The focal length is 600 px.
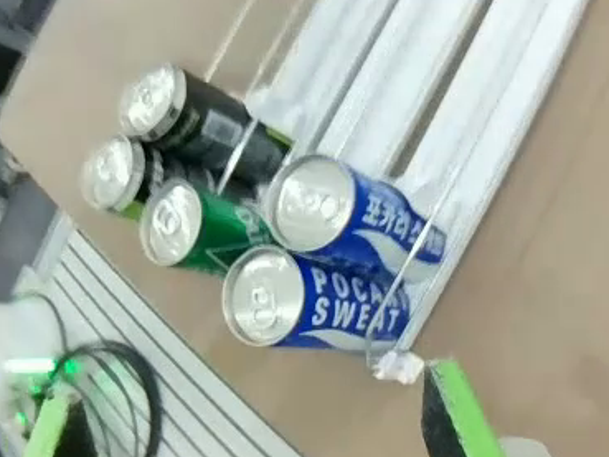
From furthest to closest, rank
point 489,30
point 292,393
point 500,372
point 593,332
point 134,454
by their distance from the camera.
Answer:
point 134,454
point 292,393
point 489,30
point 500,372
point 593,332

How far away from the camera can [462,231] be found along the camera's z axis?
0.389 m

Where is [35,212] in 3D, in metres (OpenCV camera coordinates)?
(-1.129, -0.069, 2.359)

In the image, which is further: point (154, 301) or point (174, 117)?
point (154, 301)

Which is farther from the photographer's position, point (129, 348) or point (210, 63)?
point (129, 348)

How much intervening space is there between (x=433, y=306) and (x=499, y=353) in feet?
0.186

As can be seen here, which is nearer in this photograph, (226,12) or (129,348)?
(226,12)

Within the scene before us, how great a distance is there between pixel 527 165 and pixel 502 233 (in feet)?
0.159

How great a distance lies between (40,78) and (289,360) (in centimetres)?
56.9

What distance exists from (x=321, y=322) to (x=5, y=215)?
8.480 ft

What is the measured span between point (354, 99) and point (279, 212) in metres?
0.183

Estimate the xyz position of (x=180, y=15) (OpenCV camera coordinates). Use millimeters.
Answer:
(-134, -232, 618)

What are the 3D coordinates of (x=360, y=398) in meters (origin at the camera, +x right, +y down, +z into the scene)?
(0.040, 0.121, 0.417)

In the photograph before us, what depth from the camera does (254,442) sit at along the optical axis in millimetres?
633

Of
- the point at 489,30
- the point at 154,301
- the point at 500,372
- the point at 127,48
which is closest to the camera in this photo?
the point at 500,372

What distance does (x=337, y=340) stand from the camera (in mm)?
331

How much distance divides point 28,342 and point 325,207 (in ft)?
2.235

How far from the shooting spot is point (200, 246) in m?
0.343

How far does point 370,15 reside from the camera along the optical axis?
46.6cm

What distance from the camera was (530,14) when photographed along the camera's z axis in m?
0.392

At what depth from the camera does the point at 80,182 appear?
65.6 cm

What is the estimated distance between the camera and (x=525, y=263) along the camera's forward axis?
1.217 feet

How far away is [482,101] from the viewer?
0.401m
